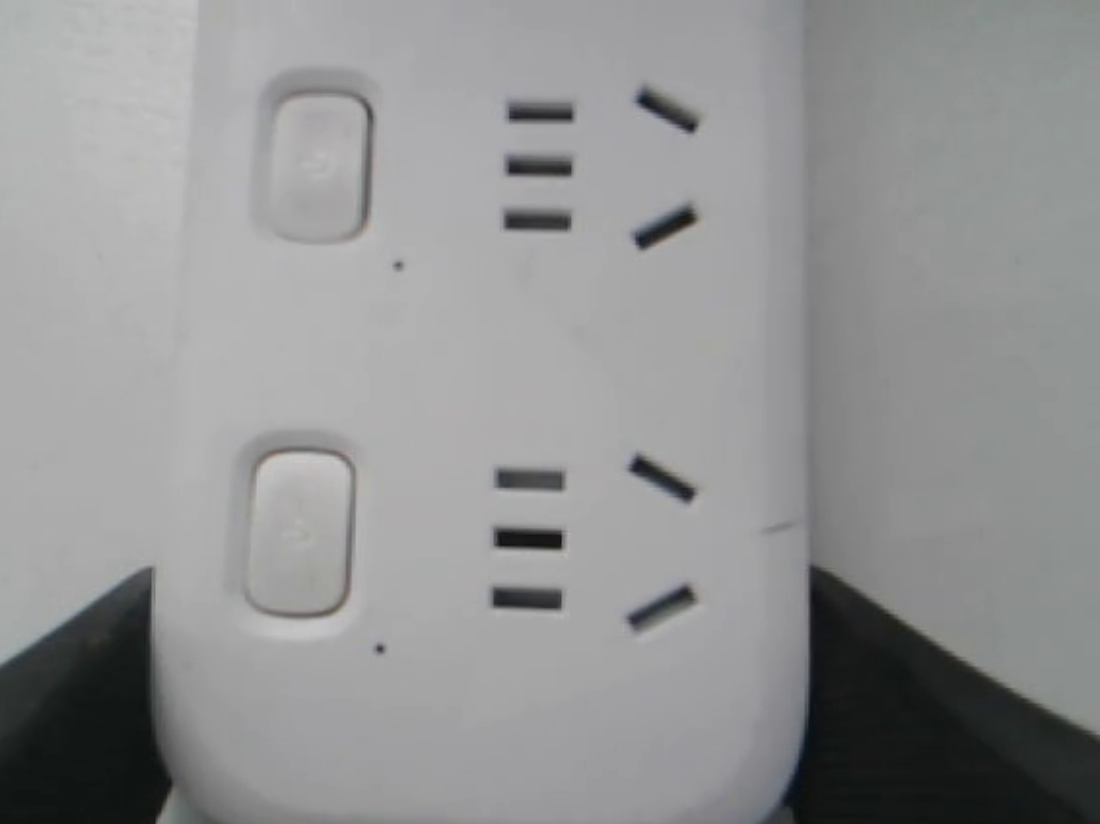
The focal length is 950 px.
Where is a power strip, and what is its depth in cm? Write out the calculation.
Position in the image: (481, 589)
Opposite edges: (179, 428), (801, 428)
Size in the image = 801 - 179 = 622 px
Real size ≈ 6.5 cm
Depth = focal length × real size / size in the image = 950 × 6.5 / 622 = 9.9 cm
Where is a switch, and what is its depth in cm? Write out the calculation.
Position in the image: (304, 488)
Opposite edges: (295, 615), (303, 452)
Size in the image = √((303 - 295)² + (615 - 452)²) = 163 px
Real size ≈ 1.7 cm
Depth = focal length × real size / size in the image = 950 × 1.7 / 163 = 9.9 cm
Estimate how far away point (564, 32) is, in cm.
10.7
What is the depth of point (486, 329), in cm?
10.1
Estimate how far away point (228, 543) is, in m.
0.098
